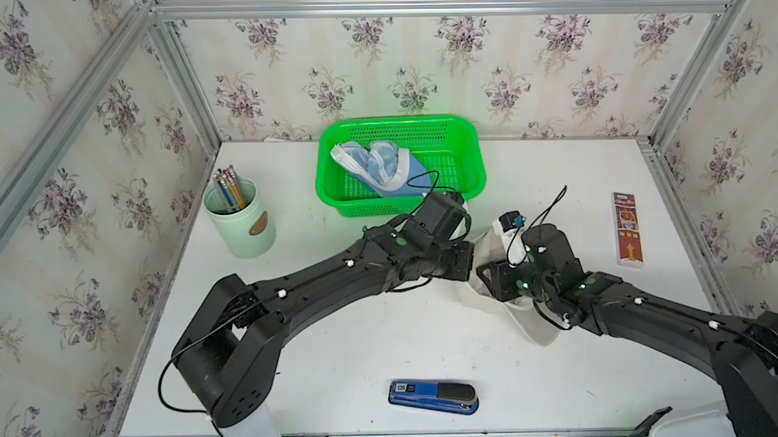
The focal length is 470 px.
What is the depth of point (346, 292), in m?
0.535
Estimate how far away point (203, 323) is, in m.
0.475
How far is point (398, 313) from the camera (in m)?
0.922
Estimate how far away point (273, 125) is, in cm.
122.6
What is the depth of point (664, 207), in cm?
109.9
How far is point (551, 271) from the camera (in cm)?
69.4
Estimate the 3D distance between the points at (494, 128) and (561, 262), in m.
0.608
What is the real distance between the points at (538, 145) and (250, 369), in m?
0.988
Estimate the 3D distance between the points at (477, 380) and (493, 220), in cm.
29.6
